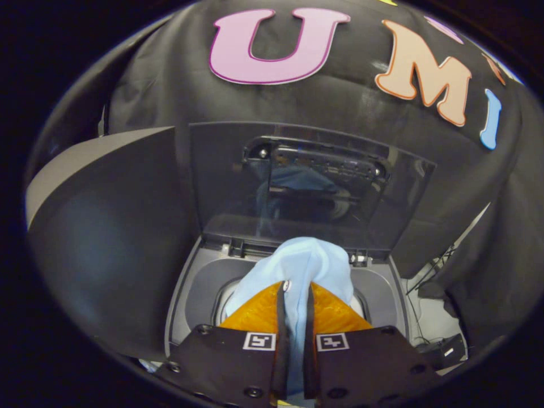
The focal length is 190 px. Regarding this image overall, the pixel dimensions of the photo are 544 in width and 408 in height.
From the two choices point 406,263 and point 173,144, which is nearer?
point 173,144

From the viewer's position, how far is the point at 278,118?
353 millimetres

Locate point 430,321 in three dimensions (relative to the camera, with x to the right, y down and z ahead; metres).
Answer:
(0.846, 0.764, 0.522)

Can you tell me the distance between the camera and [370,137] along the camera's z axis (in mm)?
343

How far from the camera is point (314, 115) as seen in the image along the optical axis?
33.7cm

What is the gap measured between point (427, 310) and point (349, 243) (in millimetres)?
1017

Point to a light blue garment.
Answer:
(304, 266)

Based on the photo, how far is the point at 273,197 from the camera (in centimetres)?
25.1

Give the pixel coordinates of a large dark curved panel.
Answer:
(105,237)

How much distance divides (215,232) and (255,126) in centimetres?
20.0

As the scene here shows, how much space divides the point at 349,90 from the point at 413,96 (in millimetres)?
154

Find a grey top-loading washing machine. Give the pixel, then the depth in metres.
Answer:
[196, 283], 0.243 metres

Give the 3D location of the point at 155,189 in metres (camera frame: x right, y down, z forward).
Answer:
(-0.155, -0.023, 0.209)

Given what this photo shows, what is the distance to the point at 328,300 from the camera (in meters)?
0.100

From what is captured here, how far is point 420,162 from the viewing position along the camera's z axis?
18.8 centimetres

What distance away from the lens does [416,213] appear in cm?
43.8

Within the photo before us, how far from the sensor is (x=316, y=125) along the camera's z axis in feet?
1.152

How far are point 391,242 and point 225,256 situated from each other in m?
0.291
